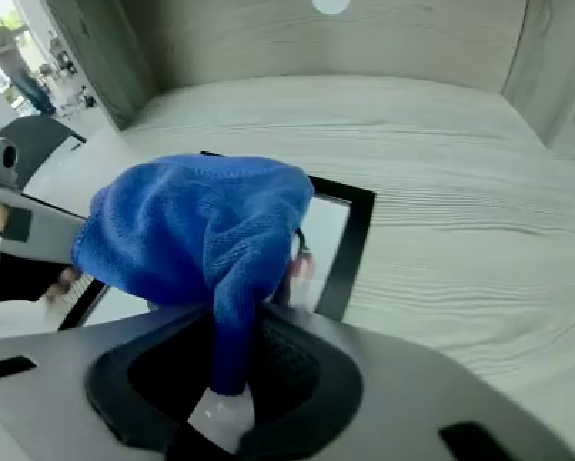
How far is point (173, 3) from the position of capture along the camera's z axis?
17.1 centimetres

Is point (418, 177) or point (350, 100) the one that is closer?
point (418, 177)

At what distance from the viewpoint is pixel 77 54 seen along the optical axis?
126mm

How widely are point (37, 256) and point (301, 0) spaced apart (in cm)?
37.5

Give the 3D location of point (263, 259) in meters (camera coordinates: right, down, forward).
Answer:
(-0.011, 0.013, 0.102)

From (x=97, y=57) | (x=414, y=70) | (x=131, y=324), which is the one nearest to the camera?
(x=131, y=324)

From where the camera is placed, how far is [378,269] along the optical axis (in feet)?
0.469

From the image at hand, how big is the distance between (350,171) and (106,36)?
0.369 metres

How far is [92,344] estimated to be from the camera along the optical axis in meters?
0.048

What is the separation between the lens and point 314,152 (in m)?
0.195

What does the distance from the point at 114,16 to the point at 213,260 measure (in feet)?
1.273

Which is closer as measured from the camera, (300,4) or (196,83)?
(300,4)

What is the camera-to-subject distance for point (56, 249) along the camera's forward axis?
0.268ft

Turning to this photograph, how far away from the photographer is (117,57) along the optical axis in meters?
0.185

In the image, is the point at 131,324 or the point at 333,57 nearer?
the point at 131,324

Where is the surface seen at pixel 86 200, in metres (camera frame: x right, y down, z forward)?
(-0.223, -0.025, 0.174)

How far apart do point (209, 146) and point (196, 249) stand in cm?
15.0

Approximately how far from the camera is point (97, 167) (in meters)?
0.199

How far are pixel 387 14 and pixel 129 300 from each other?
1.365 ft

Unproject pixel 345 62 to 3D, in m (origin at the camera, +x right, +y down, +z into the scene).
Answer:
(0.099, -0.237, 0.261)

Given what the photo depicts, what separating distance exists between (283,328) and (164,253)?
2.57 inches

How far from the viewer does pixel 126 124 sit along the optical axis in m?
0.240

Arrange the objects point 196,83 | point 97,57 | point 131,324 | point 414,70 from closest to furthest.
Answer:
point 131,324 < point 97,57 < point 414,70 < point 196,83
